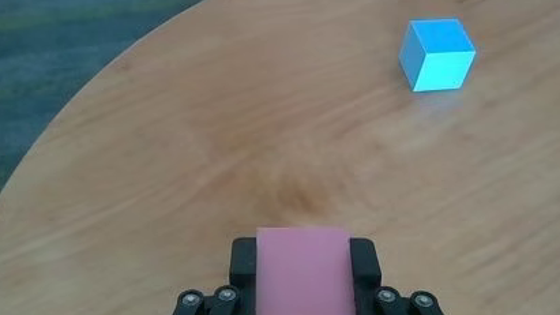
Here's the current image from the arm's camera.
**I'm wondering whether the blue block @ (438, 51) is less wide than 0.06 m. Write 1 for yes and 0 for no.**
1

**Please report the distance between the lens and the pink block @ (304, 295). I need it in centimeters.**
about 15.5 cm

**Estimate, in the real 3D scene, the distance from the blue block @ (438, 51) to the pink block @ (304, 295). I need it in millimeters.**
about 190 mm

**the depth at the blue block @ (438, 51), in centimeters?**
about 30.1 cm

